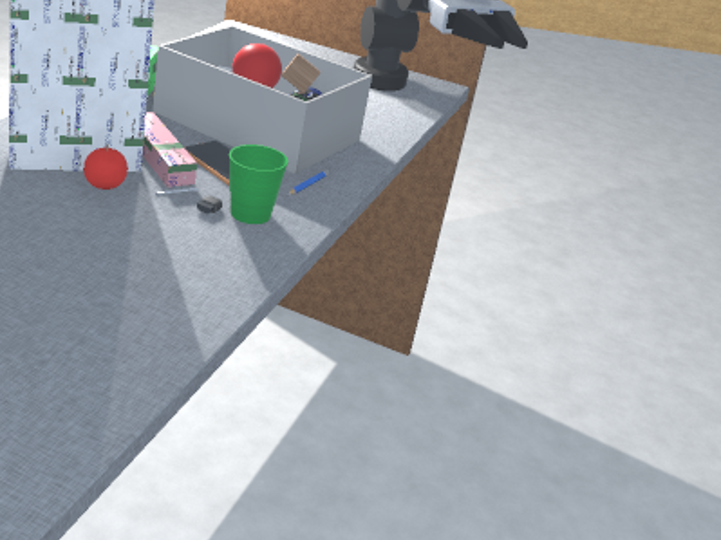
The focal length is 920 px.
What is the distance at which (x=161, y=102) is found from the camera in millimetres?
1523

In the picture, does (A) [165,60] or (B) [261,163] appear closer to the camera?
(B) [261,163]

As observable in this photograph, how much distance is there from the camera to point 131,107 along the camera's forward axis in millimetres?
1287

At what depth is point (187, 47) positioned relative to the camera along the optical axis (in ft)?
5.058

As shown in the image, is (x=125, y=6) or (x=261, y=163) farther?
(x=261, y=163)

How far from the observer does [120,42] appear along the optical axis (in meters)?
1.229

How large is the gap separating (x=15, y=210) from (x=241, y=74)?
0.458m

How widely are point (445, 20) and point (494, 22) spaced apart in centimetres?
7.7

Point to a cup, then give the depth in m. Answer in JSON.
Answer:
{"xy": [255, 185], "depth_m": 1.235}

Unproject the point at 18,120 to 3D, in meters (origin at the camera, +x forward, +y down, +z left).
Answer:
(1.247, -0.209, 0.478)

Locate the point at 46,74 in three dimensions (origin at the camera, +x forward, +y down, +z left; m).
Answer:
(1.223, -0.267, 0.432)

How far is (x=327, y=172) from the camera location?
1442 millimetres

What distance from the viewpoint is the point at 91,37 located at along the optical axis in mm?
1213

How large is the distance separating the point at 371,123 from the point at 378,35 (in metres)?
0.212

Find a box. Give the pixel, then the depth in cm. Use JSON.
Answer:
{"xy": [78, 64], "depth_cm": 122.9}

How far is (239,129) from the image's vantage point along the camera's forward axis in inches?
57.43

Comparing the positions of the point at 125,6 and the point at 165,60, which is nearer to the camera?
the point at 125,6

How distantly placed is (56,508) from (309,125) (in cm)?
76.7

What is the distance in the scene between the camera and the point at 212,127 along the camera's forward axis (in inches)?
58.52
